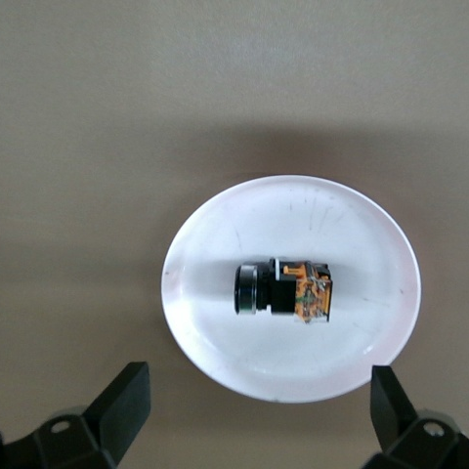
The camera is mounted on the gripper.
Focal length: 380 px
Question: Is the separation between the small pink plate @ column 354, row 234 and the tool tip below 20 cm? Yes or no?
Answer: yes

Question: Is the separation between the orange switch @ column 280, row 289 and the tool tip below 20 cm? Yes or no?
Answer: yes

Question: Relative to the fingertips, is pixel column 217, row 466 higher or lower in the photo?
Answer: lower

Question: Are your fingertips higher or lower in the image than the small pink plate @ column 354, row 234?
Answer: lower

